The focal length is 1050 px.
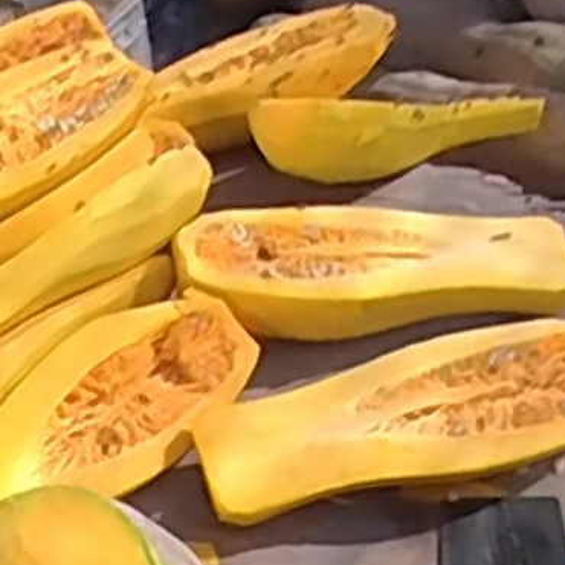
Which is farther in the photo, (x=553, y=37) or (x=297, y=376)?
(x=553, y=37)

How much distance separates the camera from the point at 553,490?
699 mm

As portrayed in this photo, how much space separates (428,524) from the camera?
2.241 ft

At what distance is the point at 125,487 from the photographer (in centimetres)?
68.7

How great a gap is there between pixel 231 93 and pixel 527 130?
327 millimetres

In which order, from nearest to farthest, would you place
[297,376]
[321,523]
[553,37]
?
[321,523] < [297,376] < [553,37]

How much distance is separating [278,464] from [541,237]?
0.302 m

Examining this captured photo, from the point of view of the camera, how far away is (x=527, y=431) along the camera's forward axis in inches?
26.87

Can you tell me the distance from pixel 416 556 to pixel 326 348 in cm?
19.2

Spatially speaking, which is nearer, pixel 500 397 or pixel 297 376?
pixel 500 397

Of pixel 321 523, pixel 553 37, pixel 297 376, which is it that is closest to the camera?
pixel 321 523

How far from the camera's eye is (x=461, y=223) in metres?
0.844

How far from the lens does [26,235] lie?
76.3cm

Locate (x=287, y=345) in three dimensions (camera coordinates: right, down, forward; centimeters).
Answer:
(0.4, 4.8, 79.7)

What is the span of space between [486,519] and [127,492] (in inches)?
9.35

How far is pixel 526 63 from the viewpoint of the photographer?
4.456 feet

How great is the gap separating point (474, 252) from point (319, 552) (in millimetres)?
278

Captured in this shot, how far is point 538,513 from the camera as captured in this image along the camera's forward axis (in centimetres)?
68.4

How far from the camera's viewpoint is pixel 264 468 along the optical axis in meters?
0.670

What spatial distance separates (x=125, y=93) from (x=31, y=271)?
178 mm

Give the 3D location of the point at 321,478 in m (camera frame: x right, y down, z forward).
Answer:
(0.025, 0.124, 0.658)

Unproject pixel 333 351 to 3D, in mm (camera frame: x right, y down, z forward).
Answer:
(39, 53, 799)
